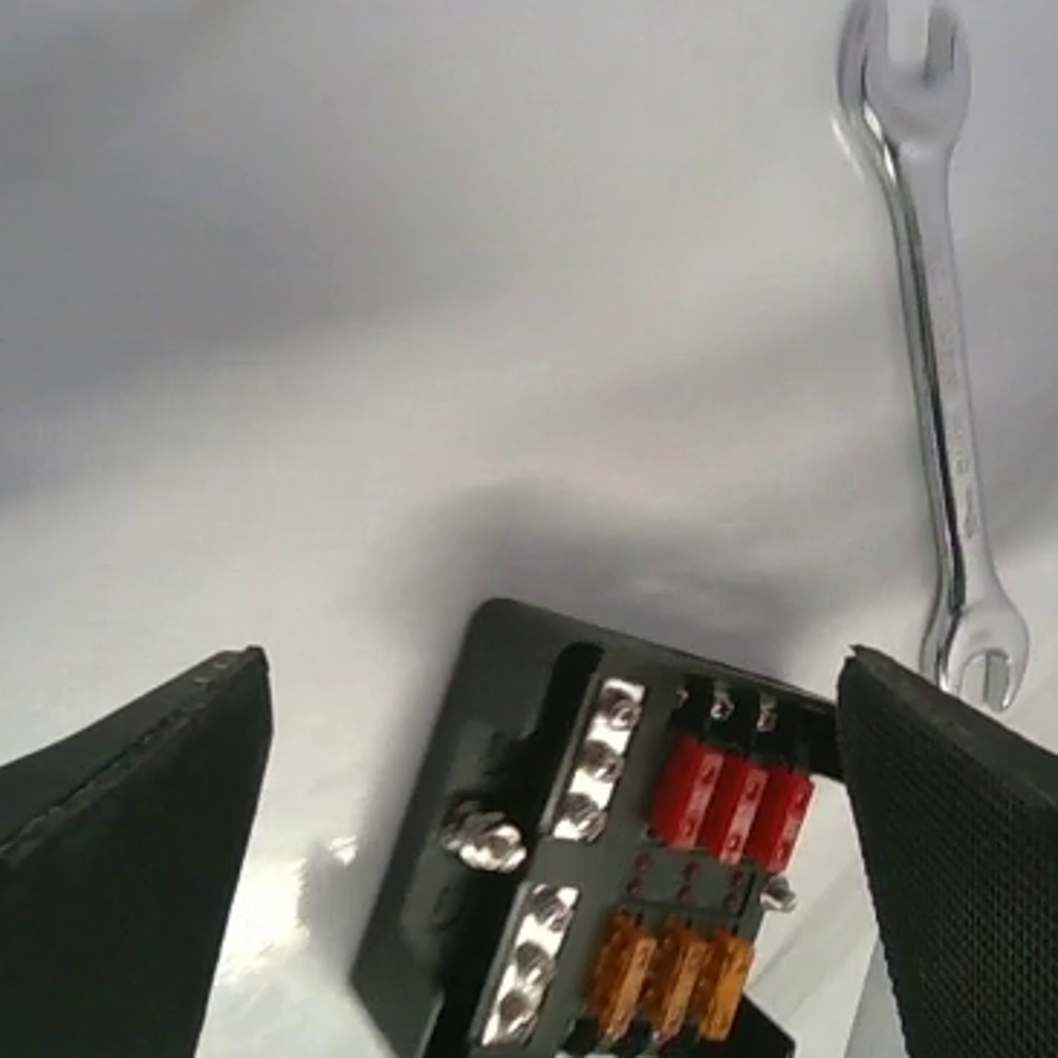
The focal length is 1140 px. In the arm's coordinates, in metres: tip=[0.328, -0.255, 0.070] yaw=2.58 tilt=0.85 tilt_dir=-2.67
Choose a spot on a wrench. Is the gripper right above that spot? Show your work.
Wrench: at (903, 117)
Going straight down, the gripper lands at: (338, 575)
Offset right in the picture ≈ 0.131 m
Offset up in the picture ≈ 0.089 m
Picture right, in the arm's axes = (cos(yaw), sin(yaw)) = (cos(2.58), sin(2.58)) = (-0.846, 0.533)
Picture up, in the arm's axes = (-sin(yaw), cos(yaw)) = (-0.533, -0.846)
Move = offset right * picture right + offset up * picture up = 0.131 * (-0.846, 0.533) + 0.089 * (-0.533, -0.846) = (-0.158, -0.005) m
Target = tip + move = (0.328, -0.255) + (-0.158, -0.005) = (0.170, -0.260) m
Length of the move = sqrt((-0.158)^2 + (-0.005)^2) = 0.158 m
Lined up (within 0.02 m)? 0.158 >= 0.02, so no
